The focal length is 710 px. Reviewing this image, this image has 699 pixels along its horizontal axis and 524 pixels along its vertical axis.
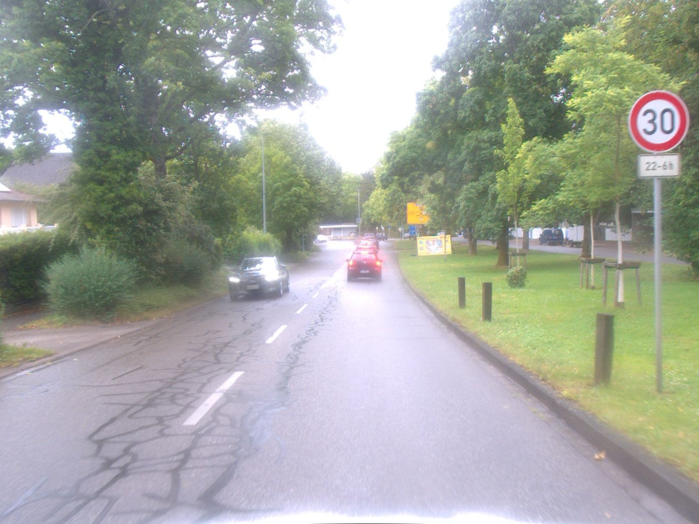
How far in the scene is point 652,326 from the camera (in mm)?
12851

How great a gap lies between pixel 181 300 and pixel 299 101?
30.4 feet

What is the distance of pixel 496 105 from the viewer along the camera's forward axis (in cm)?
3807

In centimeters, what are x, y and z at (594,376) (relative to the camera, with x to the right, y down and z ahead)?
(269, 119, 769)

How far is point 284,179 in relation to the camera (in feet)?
182

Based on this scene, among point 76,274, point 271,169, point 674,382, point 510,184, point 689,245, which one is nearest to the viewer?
point 674,382

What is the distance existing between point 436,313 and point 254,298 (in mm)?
9494

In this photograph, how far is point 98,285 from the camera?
58.3 ft

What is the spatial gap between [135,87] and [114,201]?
12.1ft

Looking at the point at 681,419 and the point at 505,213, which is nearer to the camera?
the point at 681,419

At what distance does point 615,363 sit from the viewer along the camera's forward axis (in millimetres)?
8818

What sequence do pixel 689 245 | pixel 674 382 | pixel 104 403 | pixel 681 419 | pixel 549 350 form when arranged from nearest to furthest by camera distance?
1. pixel 681 419
2. pixel 674 382
3. pixel 104 403
4. pixel 549 350
5. pixel 689 245

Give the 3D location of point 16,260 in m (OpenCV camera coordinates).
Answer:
(-9.46, -0.06, 20.25)

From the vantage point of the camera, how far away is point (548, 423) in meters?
6.43

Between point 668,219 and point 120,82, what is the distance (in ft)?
62.4

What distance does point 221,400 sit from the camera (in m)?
7.39

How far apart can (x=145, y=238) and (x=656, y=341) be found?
14413 mm

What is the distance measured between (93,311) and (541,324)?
11.2 meters

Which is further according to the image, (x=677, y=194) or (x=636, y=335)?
(x=677, y=194)

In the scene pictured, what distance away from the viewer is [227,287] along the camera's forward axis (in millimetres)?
31015

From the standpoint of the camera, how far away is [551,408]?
701 cm

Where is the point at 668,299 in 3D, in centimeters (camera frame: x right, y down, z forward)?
(786, 89, 1725)

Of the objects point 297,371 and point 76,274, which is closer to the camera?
point 297,371
